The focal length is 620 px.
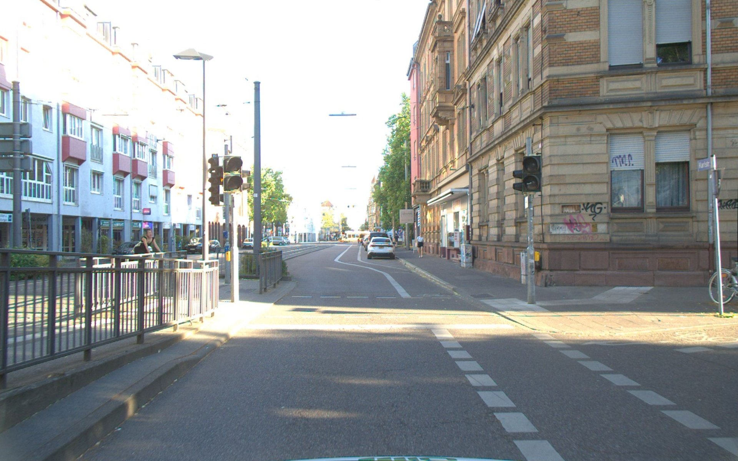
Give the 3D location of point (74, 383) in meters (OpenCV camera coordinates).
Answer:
(-2.48, 1.23, 5.12)

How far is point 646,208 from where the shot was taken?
55.2 feet

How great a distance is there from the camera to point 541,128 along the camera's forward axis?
59.4 feet

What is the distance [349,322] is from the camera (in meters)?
10.6

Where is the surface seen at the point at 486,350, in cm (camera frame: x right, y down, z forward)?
(142, 152, 795)

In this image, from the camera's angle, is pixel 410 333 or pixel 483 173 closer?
pixel 410 333

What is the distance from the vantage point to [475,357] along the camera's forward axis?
296 inches

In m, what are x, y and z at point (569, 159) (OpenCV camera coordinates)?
(5.34, -1.75, 17.03)

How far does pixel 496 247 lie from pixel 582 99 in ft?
26.2

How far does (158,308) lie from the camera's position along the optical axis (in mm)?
7746

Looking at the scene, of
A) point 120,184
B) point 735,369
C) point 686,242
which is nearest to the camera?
point 735,369

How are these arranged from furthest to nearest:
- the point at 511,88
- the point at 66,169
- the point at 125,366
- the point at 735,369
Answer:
the point at 66,169, the point at 511,88, the point at 735,369, the point at 125,366

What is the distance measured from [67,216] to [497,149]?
31.6m

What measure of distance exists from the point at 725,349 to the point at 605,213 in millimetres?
9220

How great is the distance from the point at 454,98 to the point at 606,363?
26.5 meters

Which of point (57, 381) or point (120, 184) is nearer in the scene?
point (57, 381)

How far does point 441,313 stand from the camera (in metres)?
11.8

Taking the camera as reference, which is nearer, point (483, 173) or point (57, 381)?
point (57, 381)

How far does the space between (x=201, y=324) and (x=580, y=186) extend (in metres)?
11.3

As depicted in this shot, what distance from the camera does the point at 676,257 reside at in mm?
16369

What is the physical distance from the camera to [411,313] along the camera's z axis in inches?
465

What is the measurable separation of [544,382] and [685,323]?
5244 millimetres

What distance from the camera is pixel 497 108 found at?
2370 centimetres
